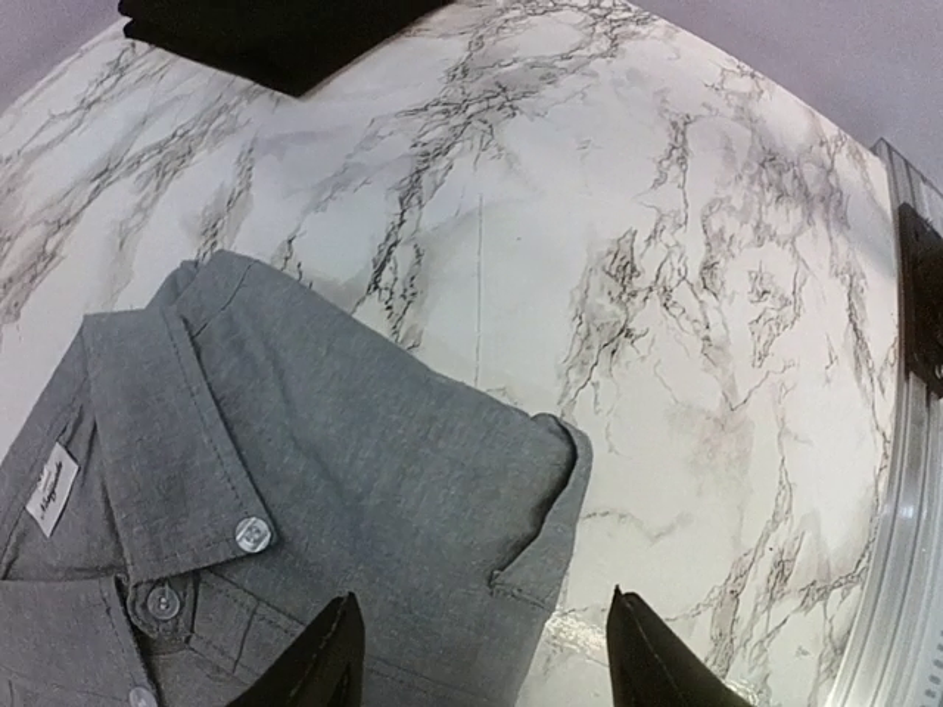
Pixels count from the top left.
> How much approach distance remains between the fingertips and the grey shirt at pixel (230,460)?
6 centimeters
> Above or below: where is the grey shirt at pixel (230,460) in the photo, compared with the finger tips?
above
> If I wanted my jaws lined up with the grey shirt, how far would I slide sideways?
9 centimeters left
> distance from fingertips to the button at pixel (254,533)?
9 centimeters
